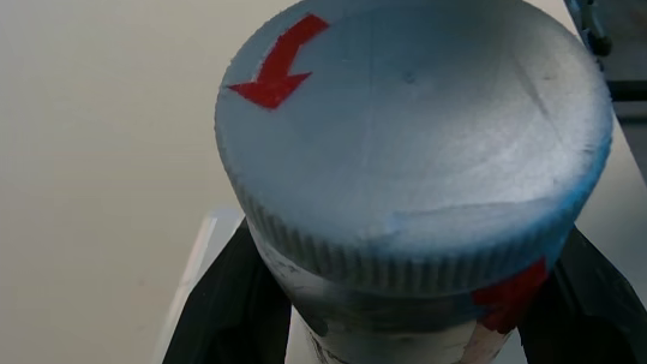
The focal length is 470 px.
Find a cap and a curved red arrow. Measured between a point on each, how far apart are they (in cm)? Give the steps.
Cap: pixel (413, 126), depth ~ 6.6 cm
Curved red arrow: pixel (274, 84), depth ~ 7.2 cm
Gap in the image plane ~ 2.2 cm
Depth gap = 7.2 - 6.6 = 0.6 cm
Straight-line distance = sqrt(gap in the image plane**2 + depth gap**2) = sqrt(2.2**2 + 0.6**2) = 2.3 cm
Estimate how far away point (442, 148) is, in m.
0.064
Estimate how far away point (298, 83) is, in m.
0.072
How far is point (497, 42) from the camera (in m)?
0.075
